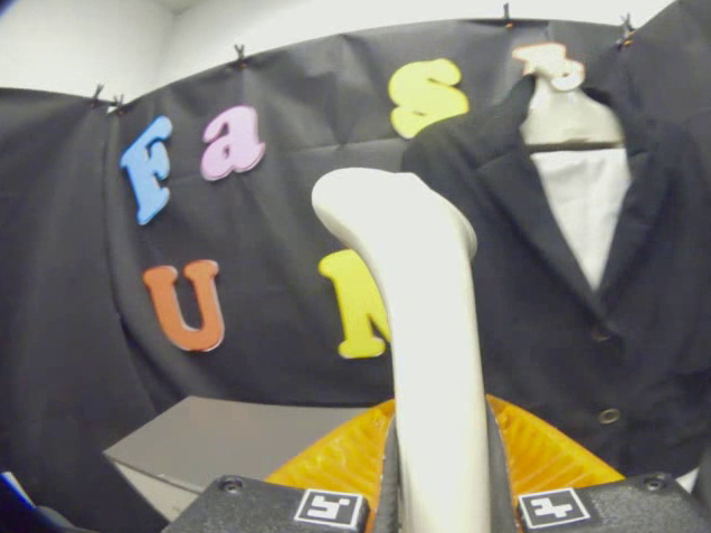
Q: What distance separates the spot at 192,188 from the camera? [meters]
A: 0.973 m
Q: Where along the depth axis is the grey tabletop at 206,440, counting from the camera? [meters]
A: 0.508 m
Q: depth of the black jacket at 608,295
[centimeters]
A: 29.6 cm
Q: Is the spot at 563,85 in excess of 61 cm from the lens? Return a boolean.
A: false
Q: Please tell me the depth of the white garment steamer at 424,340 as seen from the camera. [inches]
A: 4.4 in
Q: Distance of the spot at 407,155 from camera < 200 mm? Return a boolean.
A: false
